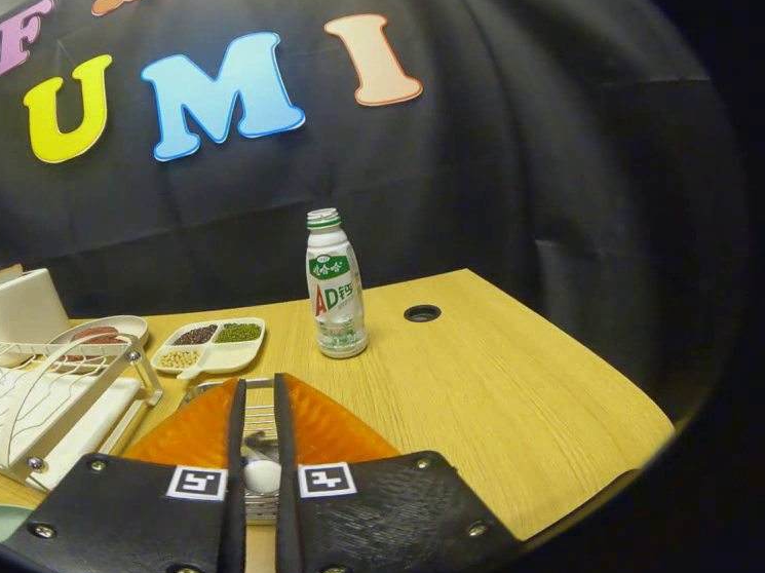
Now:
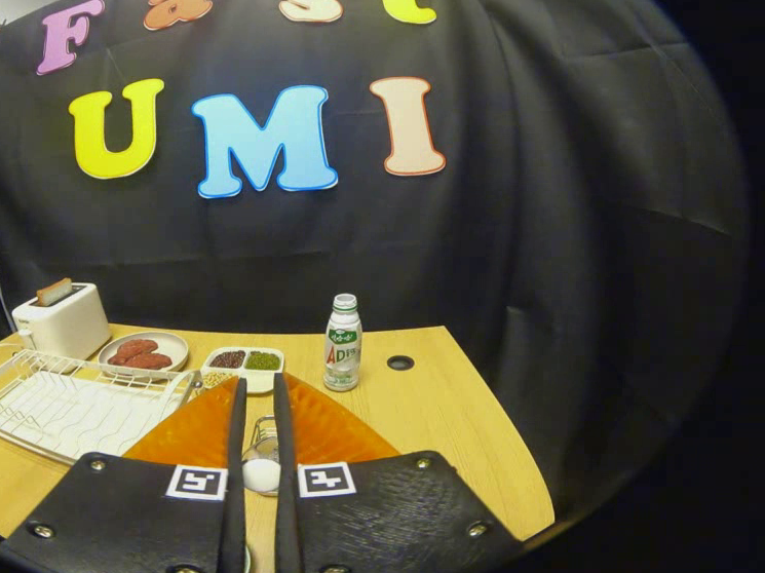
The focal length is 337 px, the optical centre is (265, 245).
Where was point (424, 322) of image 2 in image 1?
[442, 268]
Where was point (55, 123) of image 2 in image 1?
[12, 118]
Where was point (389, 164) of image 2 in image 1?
[360, 96]
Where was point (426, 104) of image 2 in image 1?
[386, 35]
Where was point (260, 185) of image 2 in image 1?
[220, 137]
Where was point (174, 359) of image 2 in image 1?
[130, 342]
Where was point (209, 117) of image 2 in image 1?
[159, 79]
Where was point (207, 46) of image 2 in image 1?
[153, 19]
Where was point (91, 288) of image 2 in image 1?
[42, 271]
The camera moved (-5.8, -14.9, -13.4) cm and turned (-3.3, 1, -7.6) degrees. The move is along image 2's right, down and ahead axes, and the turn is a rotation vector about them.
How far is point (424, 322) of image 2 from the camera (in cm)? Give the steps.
Same point in image 1: (442, 268)
Lens distortion: too large to triangulate
Depth ≈ 82.5 cm
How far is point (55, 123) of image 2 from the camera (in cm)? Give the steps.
Same point in image 1: (12, 118)
Lens distortion: too large to triangulate
Depth ≈ 80.0 cm
